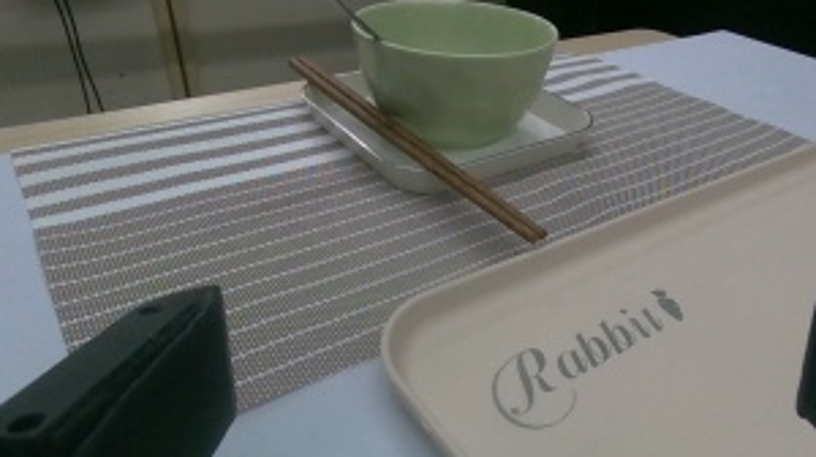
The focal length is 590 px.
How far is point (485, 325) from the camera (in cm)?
23.3
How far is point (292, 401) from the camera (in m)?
0.200
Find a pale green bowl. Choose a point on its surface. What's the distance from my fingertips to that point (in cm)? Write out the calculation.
Where the fingertips would meet: at (508, 305), depth ≈ 11.4 cm
Pale green bowl: at (455, 69), depth ≈ 30.3 cm
Forward = object depth - fingertip depth = 30.3 - 11.4 = 18.9 cm
Right of the fingertips ≈ -1.1 cm
Down from the fingertips ≈ -10.9 cm
Straight-line distance = √(forward² + right² + down²) = √(18.9² + (-1.1)² + (-10.9)²) = 21.8 cm
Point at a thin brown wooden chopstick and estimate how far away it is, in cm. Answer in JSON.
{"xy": [450, 175], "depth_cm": 29.5}
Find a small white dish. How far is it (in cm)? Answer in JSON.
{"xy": [548, 137], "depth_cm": 37.7}
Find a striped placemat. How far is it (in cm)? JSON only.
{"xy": [229, 202], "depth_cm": 30.2}
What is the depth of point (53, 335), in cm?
21.9
